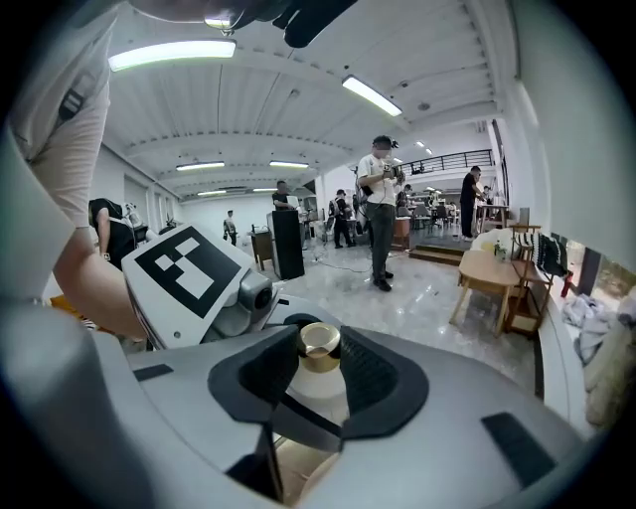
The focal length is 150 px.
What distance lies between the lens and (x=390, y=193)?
1.491 meters

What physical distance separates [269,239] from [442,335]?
9.467 ft

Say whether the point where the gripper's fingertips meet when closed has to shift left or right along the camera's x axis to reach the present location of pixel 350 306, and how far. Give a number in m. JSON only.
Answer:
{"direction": "right", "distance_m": 0.305}

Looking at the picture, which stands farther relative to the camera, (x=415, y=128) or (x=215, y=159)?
(x=215, y=159)

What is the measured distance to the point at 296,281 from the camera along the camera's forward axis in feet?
7.412

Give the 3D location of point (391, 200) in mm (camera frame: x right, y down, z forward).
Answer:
(757, -560, 1504)

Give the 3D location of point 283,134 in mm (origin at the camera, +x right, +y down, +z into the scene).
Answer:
(-853, -2625, 2809)

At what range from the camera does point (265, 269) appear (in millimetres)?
2906

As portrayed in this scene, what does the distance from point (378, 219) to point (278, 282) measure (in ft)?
5.593

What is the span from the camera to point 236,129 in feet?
7.380

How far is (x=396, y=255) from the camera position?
296.8cm

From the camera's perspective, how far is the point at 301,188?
5223 millimetres

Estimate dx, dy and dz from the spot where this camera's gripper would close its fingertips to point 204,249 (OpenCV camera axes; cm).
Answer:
(-9.3, -5.5, 0.2)

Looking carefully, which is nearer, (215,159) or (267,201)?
(215,159)

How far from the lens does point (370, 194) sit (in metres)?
1.554

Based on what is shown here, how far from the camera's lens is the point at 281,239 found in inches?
85.72

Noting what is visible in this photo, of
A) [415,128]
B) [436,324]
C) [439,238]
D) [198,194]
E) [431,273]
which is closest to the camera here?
[436,324]

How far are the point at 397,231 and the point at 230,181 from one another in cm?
571.0

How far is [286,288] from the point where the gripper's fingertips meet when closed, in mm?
2060

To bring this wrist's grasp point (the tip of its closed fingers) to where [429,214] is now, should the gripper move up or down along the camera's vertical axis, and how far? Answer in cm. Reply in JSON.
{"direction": "up", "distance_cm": 106.1}

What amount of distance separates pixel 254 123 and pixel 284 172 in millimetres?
2584

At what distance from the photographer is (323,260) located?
10.489ft

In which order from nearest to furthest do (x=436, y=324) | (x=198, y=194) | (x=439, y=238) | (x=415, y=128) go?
(x=436, y=324), (x=415, y=128), (x=439, y=238), (x=198, y=194)

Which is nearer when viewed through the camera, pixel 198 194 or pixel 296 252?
pixel 296 252

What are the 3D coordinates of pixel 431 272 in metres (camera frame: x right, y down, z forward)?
(1.661, 0.323, 1.953)

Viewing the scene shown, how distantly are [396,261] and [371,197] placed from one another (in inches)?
62.06

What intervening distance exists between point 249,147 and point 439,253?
4.859 m
